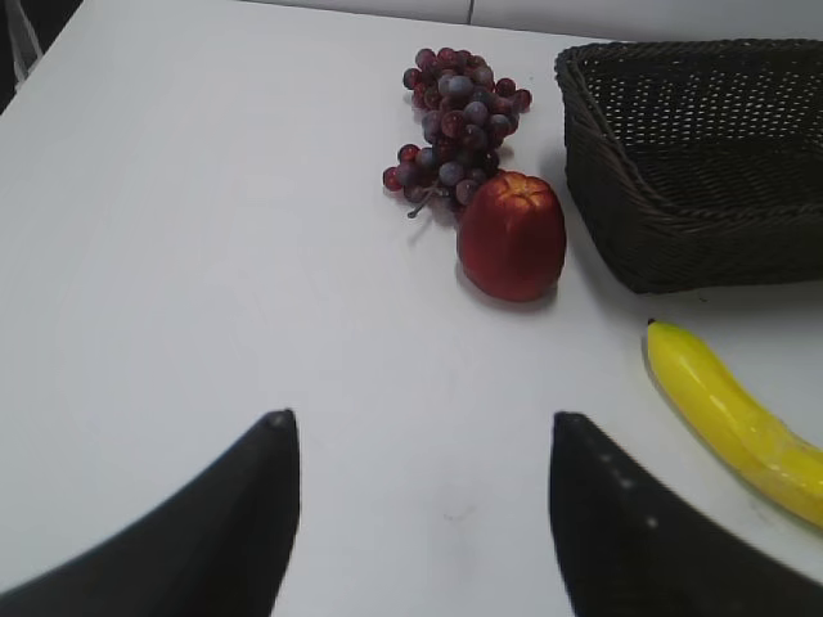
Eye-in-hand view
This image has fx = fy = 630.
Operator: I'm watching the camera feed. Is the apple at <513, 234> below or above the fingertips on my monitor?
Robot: Above.
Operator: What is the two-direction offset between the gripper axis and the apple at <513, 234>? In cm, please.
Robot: Right 5.9cm, then down 3.4cm.
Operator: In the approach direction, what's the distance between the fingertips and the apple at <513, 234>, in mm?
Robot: 288mm.
